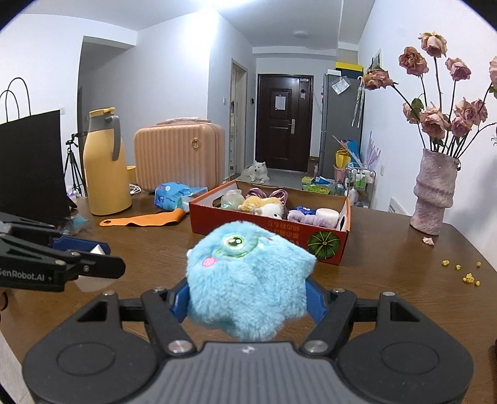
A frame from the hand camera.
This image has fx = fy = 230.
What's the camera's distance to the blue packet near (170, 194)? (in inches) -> 24.1in.
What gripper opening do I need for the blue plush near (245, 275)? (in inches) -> 2.8in.
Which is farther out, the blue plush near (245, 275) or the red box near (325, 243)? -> The red box.
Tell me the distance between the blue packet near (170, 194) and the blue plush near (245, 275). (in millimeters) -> 551mm.
